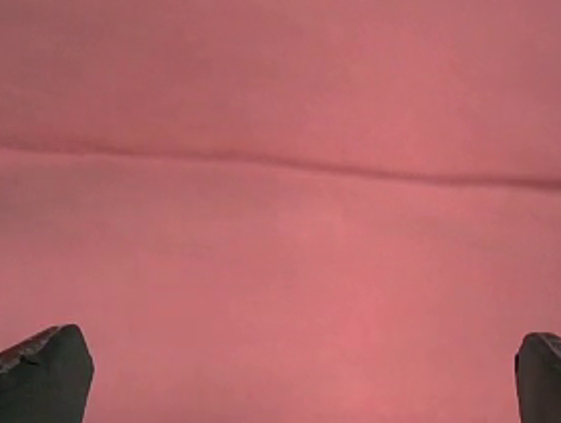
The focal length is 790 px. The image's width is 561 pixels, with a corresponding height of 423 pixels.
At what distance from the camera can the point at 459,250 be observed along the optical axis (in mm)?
260

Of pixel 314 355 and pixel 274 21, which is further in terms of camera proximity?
pixel 314 355

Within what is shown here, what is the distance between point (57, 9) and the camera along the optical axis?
0.210 meters

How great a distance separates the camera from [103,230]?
0.742 ft

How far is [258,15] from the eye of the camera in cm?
22.4

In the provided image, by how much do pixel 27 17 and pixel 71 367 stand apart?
0.340 feet

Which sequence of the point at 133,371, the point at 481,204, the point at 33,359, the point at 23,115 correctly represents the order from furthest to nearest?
the point at 481,204 → the point at 133,371 → the point at 23,115 → the point at 33,359

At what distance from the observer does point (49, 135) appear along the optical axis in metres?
0.218

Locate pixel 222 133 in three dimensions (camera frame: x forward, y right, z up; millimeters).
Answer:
(230, -16, 22)

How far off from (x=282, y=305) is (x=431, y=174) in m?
0.063

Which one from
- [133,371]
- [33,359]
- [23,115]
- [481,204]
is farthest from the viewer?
[481,204]

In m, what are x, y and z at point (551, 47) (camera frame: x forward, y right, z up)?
(0.251, 0.087, 0.052)

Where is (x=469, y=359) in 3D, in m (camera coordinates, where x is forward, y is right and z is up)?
(0.268, 0.066, -0.051)

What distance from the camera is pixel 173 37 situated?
8.65 inches

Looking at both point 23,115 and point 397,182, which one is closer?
point 23,115

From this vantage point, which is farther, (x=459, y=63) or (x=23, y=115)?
(x=459, y=63)

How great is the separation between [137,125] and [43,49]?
0.102 ft

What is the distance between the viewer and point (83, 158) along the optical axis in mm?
220

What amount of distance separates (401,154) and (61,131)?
0.101m

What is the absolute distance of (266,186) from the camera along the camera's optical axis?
0.237m

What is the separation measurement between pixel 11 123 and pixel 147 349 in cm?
7.5

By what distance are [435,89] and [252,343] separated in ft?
0.317

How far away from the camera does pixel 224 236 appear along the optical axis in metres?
0.237
